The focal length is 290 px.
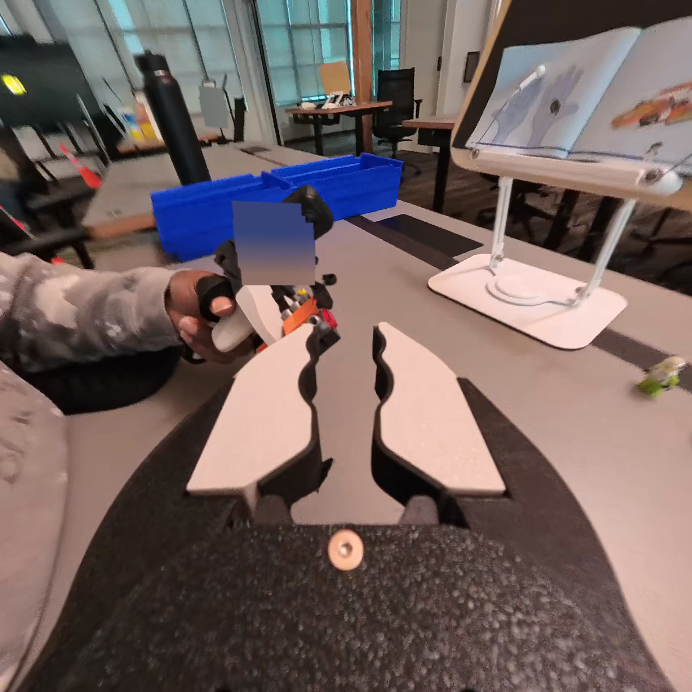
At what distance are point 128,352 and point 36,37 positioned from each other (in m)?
7.302

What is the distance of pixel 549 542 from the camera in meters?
0.054

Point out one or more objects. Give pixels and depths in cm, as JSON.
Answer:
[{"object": "white stand", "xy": [555, 163], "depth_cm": 29.9}, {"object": "grey table", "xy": [537, 404], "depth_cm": 28.6}]

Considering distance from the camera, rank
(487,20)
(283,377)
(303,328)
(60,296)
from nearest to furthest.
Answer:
(283,377)
(303,328)
(60,296)
(487,20)

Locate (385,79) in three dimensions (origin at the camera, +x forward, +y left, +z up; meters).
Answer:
(3.501, -0.476, 3.214)

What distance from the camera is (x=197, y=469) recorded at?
0.066 meters

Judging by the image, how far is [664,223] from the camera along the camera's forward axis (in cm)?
217.3

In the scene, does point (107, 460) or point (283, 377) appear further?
point (107, 460)

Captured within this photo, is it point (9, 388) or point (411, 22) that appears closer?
point (9, 388)

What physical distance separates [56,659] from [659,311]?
56.6 cm

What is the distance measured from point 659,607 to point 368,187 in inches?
30.57

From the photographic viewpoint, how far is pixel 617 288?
42.1 cm

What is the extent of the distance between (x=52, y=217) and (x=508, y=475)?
3.190 m

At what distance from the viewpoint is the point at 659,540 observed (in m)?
0.198

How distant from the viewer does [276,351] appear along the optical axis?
0.107 meters

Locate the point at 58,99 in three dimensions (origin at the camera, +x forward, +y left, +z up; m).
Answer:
(3.964, 3.920, 3.364)

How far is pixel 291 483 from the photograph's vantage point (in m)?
0.070

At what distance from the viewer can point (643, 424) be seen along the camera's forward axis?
26.1 cm
